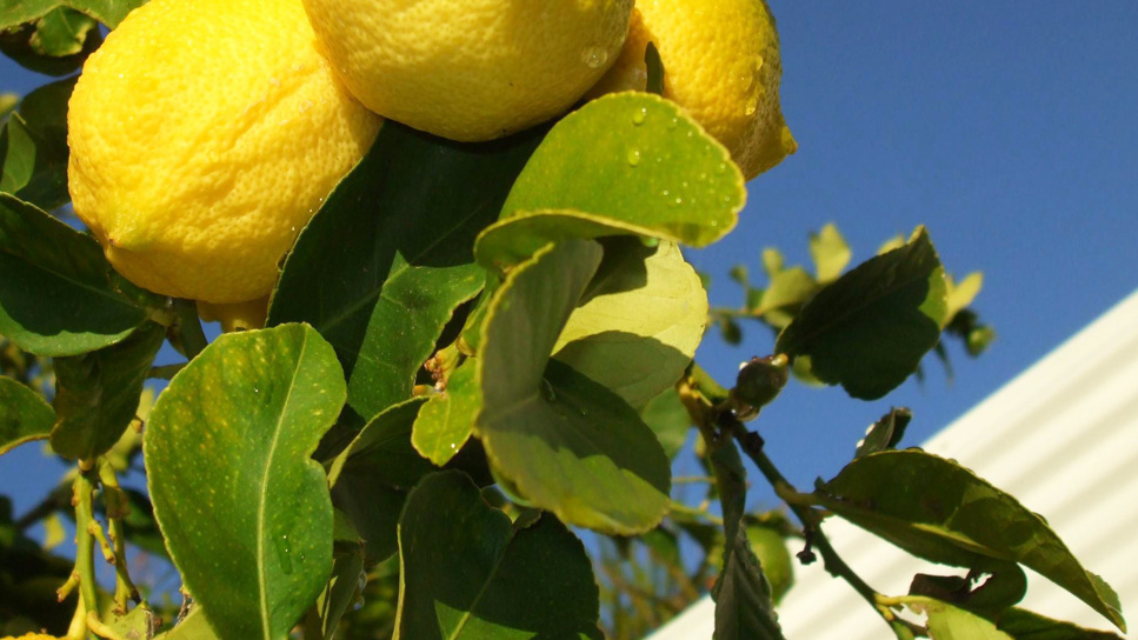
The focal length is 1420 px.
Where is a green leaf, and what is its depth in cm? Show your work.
Location: (957, 519)
Endpoints: (842, 472), (1116, 595)
Size in the image = √((1116 - 842)² + (595 - 472)²) = 300 px
Physical size ≈ 6.9 cm
Distance from the camera = focal length × physical size / size in the image = 1420 × 6.9 / 300 = 32.7 cm
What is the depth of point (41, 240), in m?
0.32
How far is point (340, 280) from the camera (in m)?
0.30
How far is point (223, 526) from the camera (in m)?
0.28
